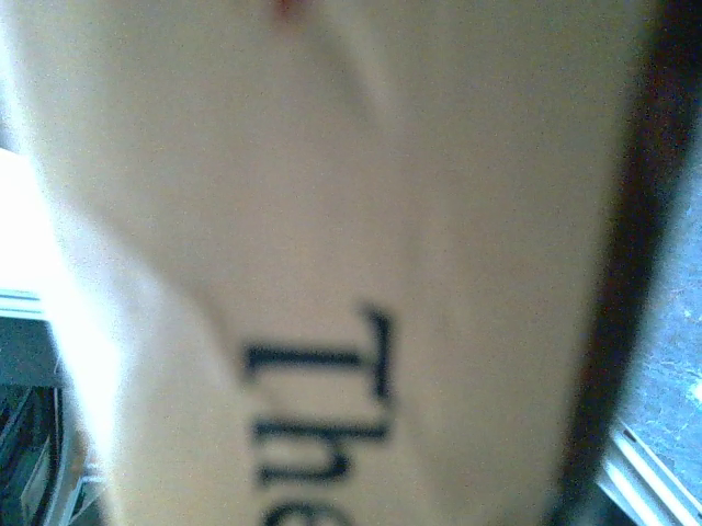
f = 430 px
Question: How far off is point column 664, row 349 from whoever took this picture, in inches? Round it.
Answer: Approximately 12 inches.

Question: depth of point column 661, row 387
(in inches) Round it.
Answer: Approximately 12 inches.

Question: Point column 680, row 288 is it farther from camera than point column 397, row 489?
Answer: Yes.

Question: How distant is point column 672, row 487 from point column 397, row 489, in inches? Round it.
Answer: Approximately 13 inches.

